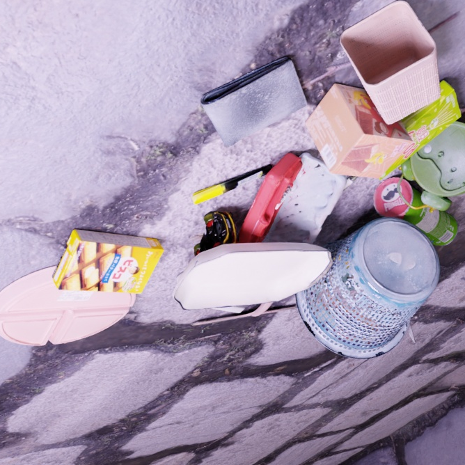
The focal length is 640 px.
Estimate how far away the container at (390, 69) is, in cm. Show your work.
Edges: (369, 15), (422, 108)
Real size parallel to the image plane ≈ 13.0 cm
Size in the image = √((422 − 369)² + (108 − 15)²) = 107 px
Distance = focal length × real size ÷ size in the image = 640 × 13.0 ÷ 107 = 77.8 cm
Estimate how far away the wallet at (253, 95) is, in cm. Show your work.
Edges: (211, 121), (298, 77)
Real size parallel to the image plane ≈ 12.1 cm
Size in the image = √((298 − 211)² + (121 − 77)²) = 97 px
Distance = focal length × real size ÷ size in the image = 640 × 12.1 ÷ 97 = 79.8 cm
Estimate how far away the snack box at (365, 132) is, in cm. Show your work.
Edges: (333, 84), (409, 155)
Real size parallel to the image plane ≈ 13.8 cm
Size in the image = √((409 − 333)² + (155 − 84)²) = 104 px
Distance = focal length × real size ÷ size in the image = 640 × 13.8 ÷ 104 = 84.9 cm
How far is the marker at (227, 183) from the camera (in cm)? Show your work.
Edges: (192, 199), (272, 167)
Real size parallel to the image plane ≈ 12.3 cm
Size in the image = √((272 − 192)² + (199 − 167)²) = 86 px
Distance = focal length × real size ÷ size in the image = 640 × 12.3 ÷ 86 = 91.5 cm
